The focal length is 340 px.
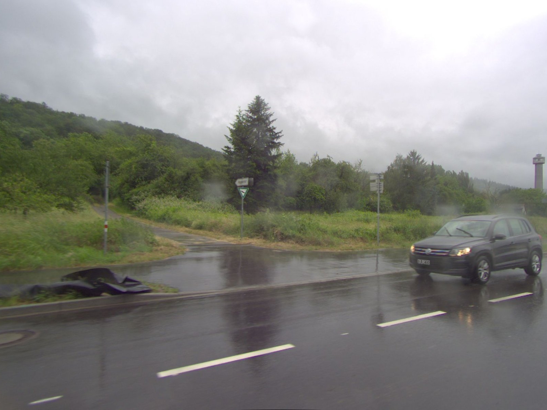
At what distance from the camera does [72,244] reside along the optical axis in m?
10.2

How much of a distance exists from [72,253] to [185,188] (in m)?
37.3

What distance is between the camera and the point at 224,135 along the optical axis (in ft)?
152

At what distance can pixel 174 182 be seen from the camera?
149 ft

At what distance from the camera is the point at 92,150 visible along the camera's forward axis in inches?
2790

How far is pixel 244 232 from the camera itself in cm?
1703

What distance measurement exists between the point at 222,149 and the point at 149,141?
34.7 ft

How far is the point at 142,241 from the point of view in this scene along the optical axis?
12463 mm

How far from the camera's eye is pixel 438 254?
8.64 meters

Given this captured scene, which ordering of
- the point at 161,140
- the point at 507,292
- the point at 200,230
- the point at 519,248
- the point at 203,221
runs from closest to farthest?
the point at 507,292
the point at 519,248
the point at 200,230
the point at 203,221
the point at 161,140

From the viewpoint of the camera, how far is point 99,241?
10.8 m

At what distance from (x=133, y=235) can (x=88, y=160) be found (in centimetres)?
5511

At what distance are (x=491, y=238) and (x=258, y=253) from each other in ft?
35.8

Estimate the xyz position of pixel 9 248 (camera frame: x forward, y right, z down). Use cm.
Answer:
(896, -687, 110)

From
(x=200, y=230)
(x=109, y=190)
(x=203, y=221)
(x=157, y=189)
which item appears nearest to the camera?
(x=200, y=230)

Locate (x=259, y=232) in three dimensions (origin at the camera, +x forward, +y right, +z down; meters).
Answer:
(17.09, -0.71, 1.36)

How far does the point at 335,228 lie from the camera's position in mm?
19035

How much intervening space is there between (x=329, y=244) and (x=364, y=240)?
3.42 m

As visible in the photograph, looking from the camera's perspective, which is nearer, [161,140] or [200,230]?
[200,230]

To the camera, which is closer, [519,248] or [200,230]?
[519,248]

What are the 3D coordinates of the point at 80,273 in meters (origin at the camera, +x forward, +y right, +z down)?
(9.39, -5.29, 1.80)

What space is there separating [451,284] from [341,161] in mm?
61507

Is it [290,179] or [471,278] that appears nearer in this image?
[471,278]
